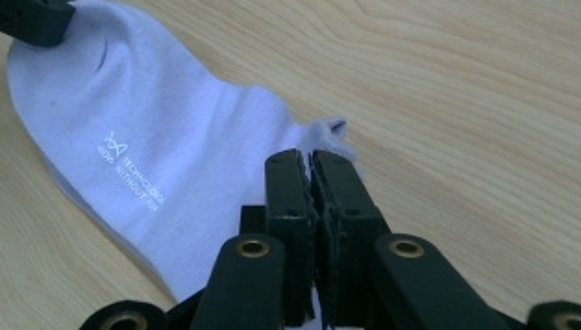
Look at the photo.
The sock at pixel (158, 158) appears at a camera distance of 17.5 cm.
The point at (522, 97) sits 19.8 cm from the camera.
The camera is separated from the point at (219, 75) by 21.6 cm.
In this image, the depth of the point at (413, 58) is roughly 21.5 cm.
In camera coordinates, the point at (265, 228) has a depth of 7.8 cm.
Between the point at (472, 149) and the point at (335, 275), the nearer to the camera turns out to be the point at (335, 275).
